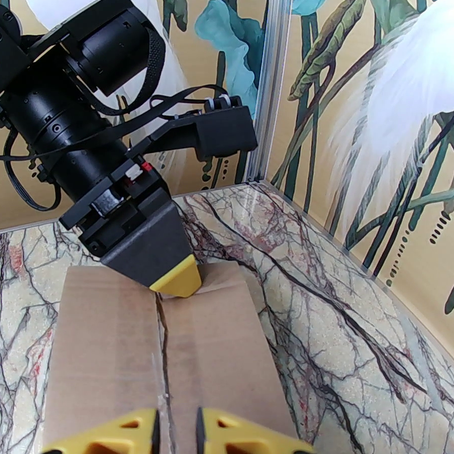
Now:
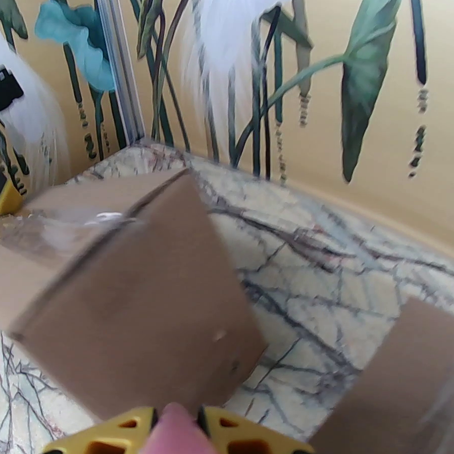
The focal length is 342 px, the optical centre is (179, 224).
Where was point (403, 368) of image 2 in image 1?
out of view
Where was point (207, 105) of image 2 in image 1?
[346, 178]
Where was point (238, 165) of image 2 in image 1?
[350, 250]
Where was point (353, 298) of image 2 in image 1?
[412, 435]
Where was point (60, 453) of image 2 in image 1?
on the gripper
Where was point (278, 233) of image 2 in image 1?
[371, 345]
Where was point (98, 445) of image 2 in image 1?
on the gripper
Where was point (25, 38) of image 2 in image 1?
[182, 30]
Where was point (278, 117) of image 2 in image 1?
[412, 224]
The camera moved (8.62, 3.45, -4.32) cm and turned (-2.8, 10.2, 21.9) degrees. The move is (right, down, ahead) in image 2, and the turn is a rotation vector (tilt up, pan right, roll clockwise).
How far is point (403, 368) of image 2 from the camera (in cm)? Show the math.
Same point in image 1: out of view, so can't triangulate
Depth ≈ 13.7 cm
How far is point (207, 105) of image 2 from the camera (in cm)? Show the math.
Same point in image 1: (346, 178)
Lens distortion: too large to triangulate
Depth ≈ 61.8 cm
